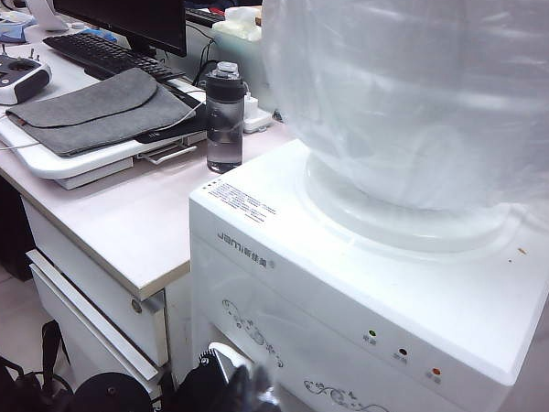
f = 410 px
the surface at (351, 31) depth value:
250 mm
the smoky-grey bottle near (225, 119) depth value:
768 mm
the surface at (461, 135) depth value:
256 mm
the surface at (378, 230) depth value:
342 mm
the surface at (95, 192) depth value:
740 mm
the surface at (19, 347) depth value:
1338 mm
